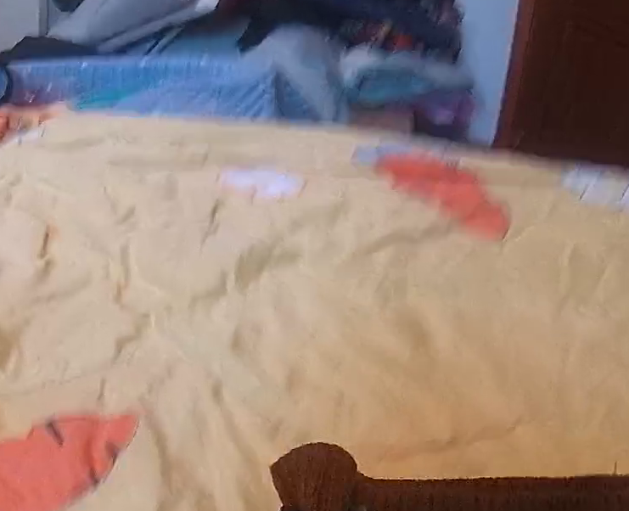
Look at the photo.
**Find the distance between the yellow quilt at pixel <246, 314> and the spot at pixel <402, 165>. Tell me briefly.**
Around 10.8 inches.

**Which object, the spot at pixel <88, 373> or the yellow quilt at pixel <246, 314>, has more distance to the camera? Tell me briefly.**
The yellow quilt at pixel <246, 314>, by depth.

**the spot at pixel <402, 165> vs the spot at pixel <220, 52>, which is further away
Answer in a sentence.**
I'd go with the spot at pixel <220, 52>.

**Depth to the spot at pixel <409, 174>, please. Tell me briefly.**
Maybe 20.4 inches.

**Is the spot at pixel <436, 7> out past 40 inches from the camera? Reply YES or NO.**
YES

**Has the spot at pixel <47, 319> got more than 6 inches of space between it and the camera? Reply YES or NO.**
YES

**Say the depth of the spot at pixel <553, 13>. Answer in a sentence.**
The spot at pixel <553, 13> sits about 87.0 inches away.

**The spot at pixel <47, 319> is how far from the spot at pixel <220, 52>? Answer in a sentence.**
I'd say 62.5 inches.

